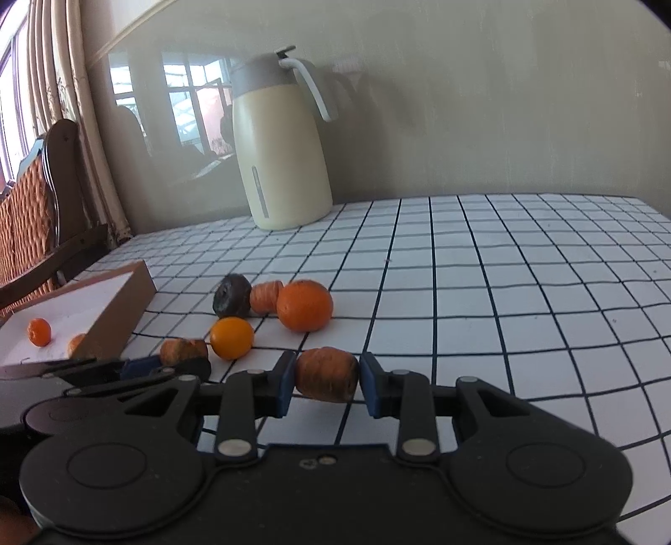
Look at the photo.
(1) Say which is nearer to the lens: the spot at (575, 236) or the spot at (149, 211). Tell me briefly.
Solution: The spot at (575, 236), it seems.
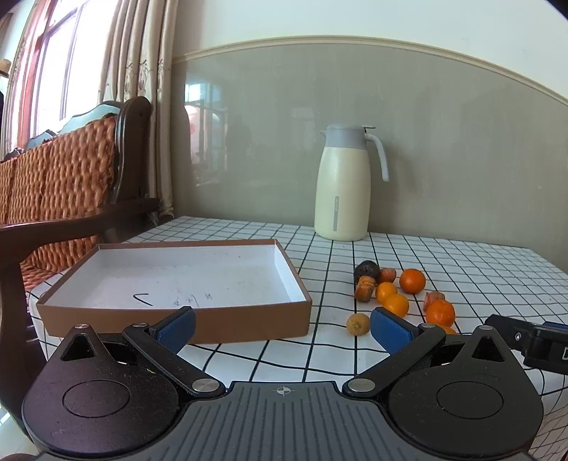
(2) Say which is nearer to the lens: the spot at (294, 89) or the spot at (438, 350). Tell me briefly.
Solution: The spot at (438, 350), it seems.
